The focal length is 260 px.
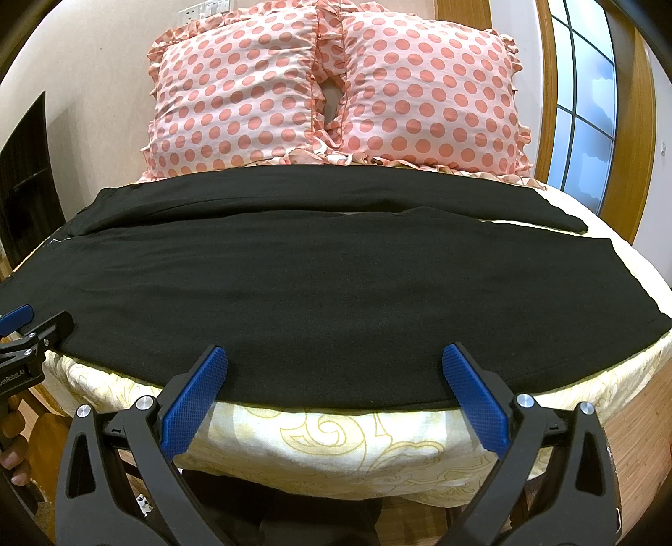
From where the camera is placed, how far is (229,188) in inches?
11.57

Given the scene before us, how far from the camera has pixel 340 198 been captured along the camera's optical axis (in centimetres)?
26.1

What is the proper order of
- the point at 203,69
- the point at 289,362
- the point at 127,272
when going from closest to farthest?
the point at 289,362 → the point at 127,272 → the point at 203,69

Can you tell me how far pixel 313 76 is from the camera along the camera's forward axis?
44.2 centimetres

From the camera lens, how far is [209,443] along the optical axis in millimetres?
88

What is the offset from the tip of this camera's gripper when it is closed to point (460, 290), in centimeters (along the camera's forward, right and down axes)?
(1.7, 7.5, -2.6)

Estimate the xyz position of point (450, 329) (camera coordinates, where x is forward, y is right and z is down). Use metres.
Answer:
(0.123, 0.059, 0.029)

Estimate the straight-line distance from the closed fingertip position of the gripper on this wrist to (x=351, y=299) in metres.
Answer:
0.028

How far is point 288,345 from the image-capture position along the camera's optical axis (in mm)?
120

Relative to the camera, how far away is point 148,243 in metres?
0.214

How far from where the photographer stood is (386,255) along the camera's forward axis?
178 millimetres

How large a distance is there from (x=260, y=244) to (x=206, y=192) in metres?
0.156

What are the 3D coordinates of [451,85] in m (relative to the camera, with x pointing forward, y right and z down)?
(0.356, 0.217, -0.353)

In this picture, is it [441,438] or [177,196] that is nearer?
[441,438]

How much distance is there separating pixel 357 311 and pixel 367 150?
40.3 cm

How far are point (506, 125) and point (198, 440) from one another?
0.623 m

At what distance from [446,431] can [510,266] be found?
136 millimetres

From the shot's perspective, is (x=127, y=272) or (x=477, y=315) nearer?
(x=477, y=315)

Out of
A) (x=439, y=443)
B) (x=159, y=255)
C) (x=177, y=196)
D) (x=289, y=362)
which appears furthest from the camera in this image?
(x=177, y=196)

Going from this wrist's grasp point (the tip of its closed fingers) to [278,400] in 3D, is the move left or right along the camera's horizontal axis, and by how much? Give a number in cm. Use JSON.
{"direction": "left", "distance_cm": 2.5}

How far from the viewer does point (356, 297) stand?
14.7 cm

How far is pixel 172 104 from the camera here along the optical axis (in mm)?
415

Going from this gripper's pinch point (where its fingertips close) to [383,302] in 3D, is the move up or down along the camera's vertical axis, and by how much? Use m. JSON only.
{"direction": "up", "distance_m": 0.021}

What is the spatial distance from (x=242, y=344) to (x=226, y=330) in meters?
0.015

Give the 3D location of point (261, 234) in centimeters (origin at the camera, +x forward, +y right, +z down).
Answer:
(21.1, -6.3, -3.3)

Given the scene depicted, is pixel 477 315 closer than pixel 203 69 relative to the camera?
Yes

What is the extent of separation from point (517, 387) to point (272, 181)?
1.068 ft
